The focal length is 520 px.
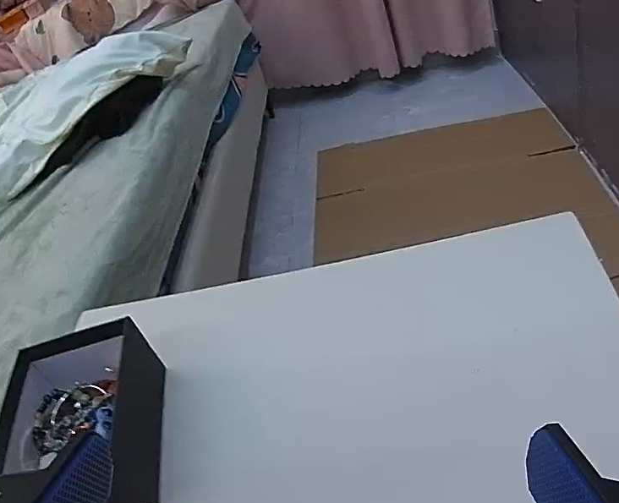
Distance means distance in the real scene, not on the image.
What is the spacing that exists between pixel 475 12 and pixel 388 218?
2.907ft

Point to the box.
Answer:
(139, 420)

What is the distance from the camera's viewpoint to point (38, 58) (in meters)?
1.707

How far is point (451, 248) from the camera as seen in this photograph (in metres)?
0.387

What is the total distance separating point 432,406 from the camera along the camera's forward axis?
29.1cm

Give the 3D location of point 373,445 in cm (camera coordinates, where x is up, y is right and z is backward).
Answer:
(-11.1, 3.7, -28.3)

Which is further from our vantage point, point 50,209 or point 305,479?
point 50,209

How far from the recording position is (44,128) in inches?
31.58

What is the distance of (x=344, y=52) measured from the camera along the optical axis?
5.411ft

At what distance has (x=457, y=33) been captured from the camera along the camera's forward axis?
1.562 metres

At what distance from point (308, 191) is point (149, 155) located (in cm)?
65.4

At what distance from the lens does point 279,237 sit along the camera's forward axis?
48.80 inches

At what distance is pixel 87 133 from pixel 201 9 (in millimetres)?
875

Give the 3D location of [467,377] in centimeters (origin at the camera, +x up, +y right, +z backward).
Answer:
(-7.5, 9.6, -29.8)

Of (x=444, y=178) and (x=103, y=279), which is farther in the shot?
(x=444, y=178)

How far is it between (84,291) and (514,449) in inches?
17.38

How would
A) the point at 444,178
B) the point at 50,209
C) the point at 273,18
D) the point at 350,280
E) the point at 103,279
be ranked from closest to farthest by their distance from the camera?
the point at 350,280, the point at 103,279, the point at 50,209, the point at 444,178, the point at 273,18

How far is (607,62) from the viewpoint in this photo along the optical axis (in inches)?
34.28
